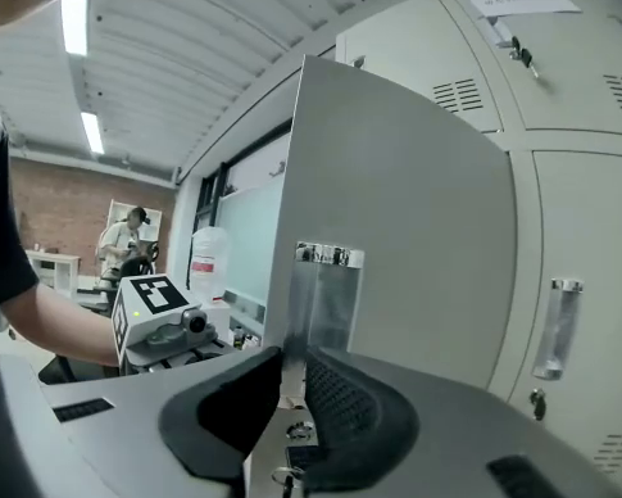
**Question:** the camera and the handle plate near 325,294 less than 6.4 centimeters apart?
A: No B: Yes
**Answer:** A

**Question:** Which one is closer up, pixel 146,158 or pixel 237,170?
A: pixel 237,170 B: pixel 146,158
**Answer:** A

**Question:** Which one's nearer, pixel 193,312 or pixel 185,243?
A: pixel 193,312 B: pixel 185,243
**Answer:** A

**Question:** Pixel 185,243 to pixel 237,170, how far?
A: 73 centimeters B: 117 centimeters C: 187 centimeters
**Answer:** C

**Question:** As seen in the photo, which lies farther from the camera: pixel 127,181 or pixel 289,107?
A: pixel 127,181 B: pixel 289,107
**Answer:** A

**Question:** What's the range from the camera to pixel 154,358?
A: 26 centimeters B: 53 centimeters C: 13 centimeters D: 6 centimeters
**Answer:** C

